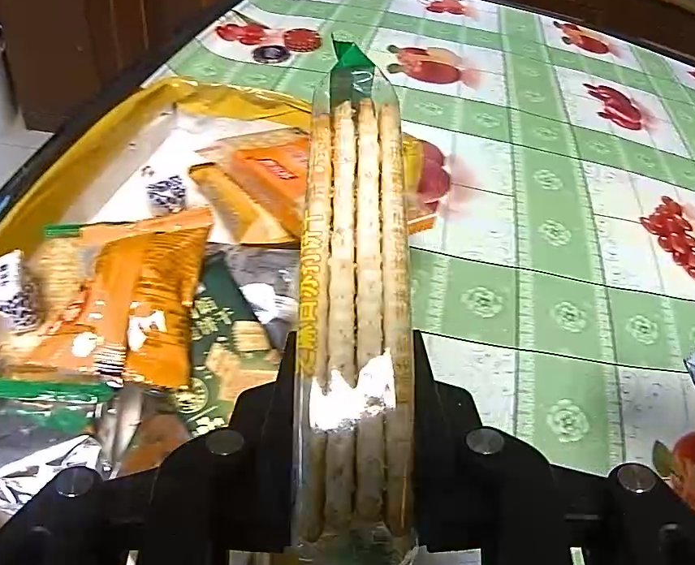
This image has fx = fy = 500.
the spot at pixel (667, 243) depth: 31.1 centimeters.
the spot at pixel (324, 226) camera range: 9.2 centimeters.
depth of the spot at pixel (12, 11): 117.1 centimeters.
depth of the spot at pixel (224, 472): 7.7 centimeters.
